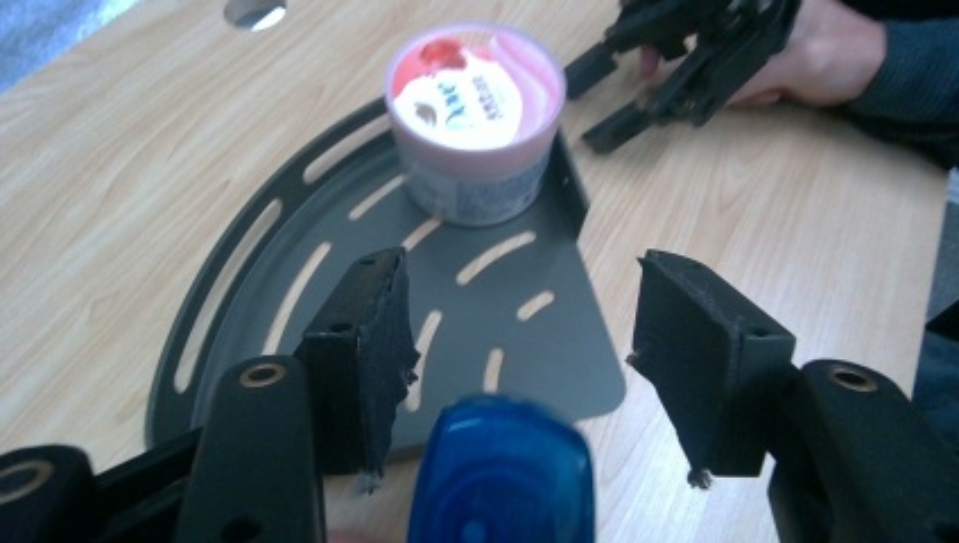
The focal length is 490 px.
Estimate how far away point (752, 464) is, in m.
0.08
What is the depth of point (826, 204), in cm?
31.8
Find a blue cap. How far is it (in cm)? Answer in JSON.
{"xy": [505, 483], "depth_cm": 8.7}
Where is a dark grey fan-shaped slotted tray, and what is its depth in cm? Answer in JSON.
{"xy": [507, 320], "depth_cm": 27.6}
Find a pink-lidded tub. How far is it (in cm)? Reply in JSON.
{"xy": [473, 80], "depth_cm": 26.0}
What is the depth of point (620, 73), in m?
0.37
